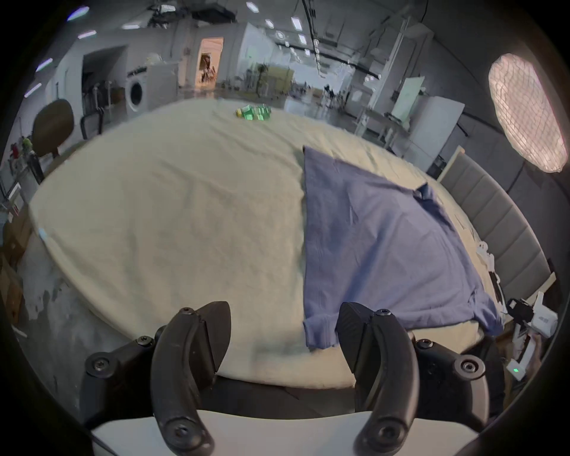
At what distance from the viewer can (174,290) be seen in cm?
14.3

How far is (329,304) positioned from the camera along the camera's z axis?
0.584 ft

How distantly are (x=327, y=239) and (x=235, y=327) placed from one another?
0.549ft

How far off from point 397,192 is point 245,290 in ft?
1.726

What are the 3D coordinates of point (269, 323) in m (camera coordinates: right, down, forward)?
(-0.015, 0.094, 0.151)

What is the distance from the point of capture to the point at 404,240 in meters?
0.298

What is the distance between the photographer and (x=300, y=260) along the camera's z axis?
0.208 metres

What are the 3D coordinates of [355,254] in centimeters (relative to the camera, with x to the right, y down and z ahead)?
(10.4, 3.9, 23.5)

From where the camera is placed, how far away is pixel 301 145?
47.0 centimetres

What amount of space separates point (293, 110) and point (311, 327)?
455.8 centimetres

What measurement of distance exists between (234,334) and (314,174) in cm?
32.8

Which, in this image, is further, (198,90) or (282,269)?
(198,90)

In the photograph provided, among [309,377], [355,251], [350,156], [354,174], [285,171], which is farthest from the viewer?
[350,156]

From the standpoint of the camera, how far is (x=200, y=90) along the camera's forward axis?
149.30 inches

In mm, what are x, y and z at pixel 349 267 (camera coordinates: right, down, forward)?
(89, 53, 218)

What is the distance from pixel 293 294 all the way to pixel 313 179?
242mm

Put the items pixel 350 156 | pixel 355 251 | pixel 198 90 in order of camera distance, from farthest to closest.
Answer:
pixel 198 90
pixel 350 156
pixel 355 251

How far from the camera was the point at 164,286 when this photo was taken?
0.465 ft

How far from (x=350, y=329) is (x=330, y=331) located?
74mm

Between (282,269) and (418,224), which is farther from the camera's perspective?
(418,224)

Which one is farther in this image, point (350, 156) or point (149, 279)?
point (350, 156)

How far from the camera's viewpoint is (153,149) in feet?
0.977

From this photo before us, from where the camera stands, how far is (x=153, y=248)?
16.4cm
